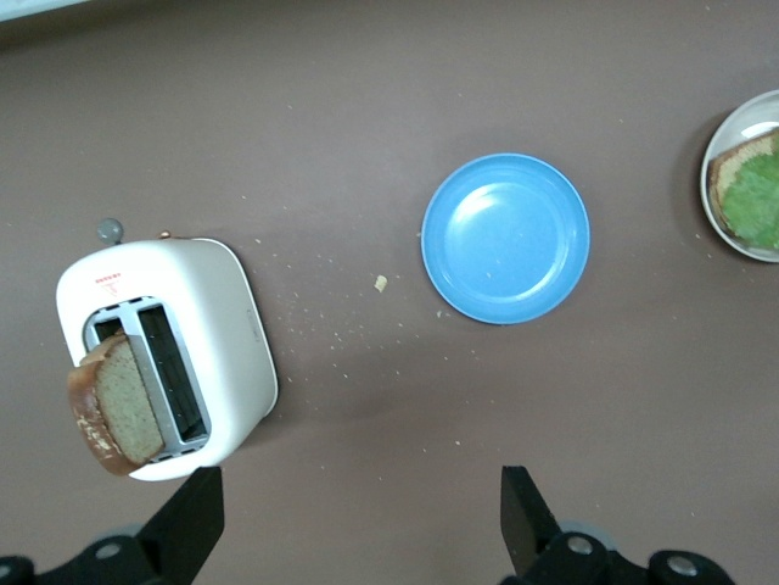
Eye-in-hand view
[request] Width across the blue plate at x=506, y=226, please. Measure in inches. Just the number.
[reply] 7.8
